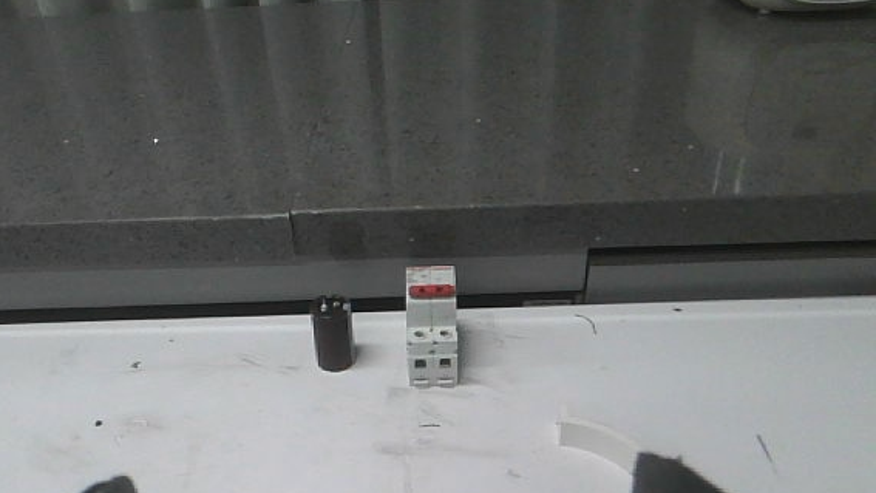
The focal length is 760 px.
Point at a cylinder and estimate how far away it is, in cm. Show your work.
Location: (331, 309)
Edges: (330, 297), (334, 371)
Size in the image = sqrt((334 - 330)^2 + (371 - 297)^2) = 74 px
Physical size ≈ 5.7 cm
Distance = focal length * physical size / size in the image = 760 * 5.7 / 74 = 58.5 cm
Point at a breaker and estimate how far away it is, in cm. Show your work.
Location: (431, 286)
Edges: (432, 266), (432, 385)
Size in the image = 385 - 266 = 119 px
Physical size ≈ 8.4 cm
Distance = focal length * physical size / size in the image = 760 * 8.4 / 119 = 53.6 cm
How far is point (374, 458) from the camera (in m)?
0.493
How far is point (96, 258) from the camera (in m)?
0.599
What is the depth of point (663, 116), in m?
0.662
